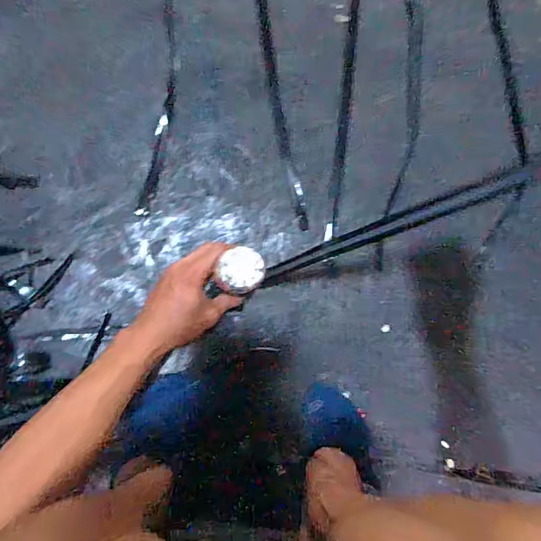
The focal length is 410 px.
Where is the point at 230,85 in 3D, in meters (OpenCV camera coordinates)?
(-0.060, -0.277, 0.600)

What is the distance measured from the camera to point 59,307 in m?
0.531

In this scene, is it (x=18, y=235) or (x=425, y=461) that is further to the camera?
(x=425, y=461)

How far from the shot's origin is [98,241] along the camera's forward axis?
21.89 inches

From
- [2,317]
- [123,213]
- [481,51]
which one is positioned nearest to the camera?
[2,317]

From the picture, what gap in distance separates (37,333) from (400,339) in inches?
19.29

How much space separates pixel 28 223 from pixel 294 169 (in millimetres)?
373

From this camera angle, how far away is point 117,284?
55.7 cm

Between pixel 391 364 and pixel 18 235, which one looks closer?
pixel 18 235

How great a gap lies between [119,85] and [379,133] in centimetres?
39.5

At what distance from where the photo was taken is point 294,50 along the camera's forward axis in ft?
2.001

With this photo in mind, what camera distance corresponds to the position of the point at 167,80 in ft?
1.910

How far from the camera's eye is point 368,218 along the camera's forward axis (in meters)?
0.616

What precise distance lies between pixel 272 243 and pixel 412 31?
0.402m

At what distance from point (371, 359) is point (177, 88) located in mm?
487

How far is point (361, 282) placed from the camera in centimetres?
60.8

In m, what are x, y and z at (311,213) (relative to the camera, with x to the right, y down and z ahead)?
(0.060, -0.085, 0.604)

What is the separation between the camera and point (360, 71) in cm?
62.0

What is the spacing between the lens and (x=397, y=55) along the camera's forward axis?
0.631m

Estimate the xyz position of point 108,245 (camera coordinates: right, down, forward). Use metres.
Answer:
(-0.222, -0.035, 0.558)

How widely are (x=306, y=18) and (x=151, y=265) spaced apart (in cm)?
44.1

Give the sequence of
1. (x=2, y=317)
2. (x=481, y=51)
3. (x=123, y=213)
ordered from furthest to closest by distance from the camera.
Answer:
(x=481, y=51), (x=123, y=213), (x=2, y=317)
